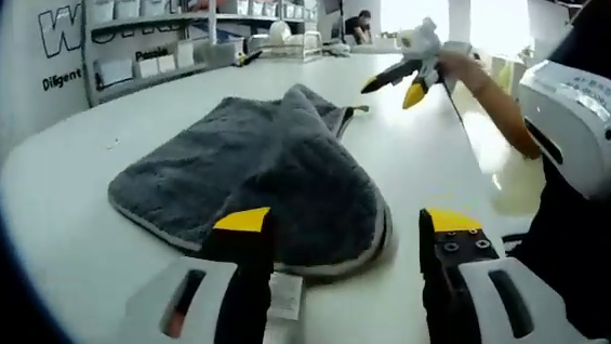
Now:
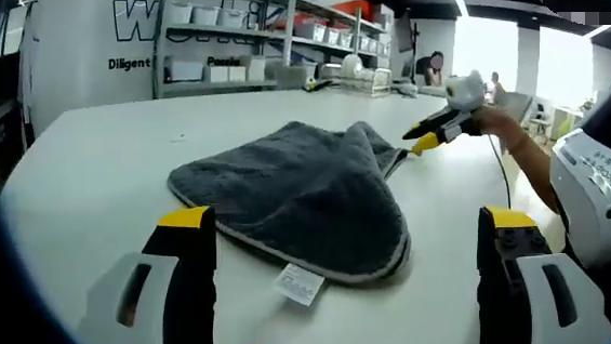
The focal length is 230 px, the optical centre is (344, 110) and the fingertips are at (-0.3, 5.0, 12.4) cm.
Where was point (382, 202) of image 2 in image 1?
[342, 168]
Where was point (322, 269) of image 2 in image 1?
[296, 267]
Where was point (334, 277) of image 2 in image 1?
[313, 273]
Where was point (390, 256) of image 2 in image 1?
[373, 233]
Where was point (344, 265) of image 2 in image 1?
[319, 255]
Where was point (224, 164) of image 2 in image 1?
[160, 161]
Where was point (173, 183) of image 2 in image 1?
[113, 196]
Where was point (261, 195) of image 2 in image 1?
[205, 188]
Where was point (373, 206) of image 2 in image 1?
[333, 174]
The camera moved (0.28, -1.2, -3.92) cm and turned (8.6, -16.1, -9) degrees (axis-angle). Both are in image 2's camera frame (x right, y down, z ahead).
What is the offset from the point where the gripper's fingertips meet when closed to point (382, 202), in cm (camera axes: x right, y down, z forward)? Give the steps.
Same point in image 1: (342, 168)
Lens distortion: too large to triangulate
Estimated depth: about 20.3 cm
Right of the camera: about 3.5 cm
Down from the camera: about 8.8 cm
From the fingertips = (right, down, depth) - fingertips = (3.5, 8.8, 20.3) - (-0.3, 5.0, 12.4) = (3.8, 3.8, 7.9) cm
Between the fingers? no
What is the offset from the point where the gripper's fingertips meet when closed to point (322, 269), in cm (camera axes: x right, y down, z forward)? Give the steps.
Same point in image 1: (296, 267)
Lens distortion: too large to triangulate
Estimated depth: about 14.9 cm
Right of the camera: about -1.7 cm
Down from the camera: about 12.6 cm
From the fingertips = (right, down, depth) - fingertips = (-1.7, 12.6, 14.9) - (-0.3, 5.0, 12.4) = (-1.4, 7.6, 2.5) cm
Between the fingers? no
